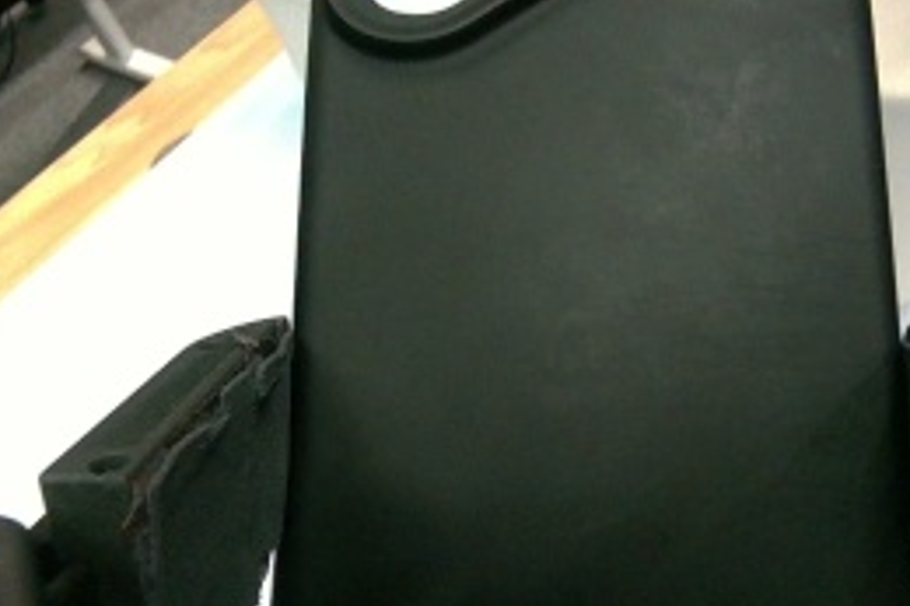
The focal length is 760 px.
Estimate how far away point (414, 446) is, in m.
0.085
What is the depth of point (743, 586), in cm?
8.3
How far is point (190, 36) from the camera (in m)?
1.741
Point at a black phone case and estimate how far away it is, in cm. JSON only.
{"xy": [600, 569], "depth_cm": 8.3}
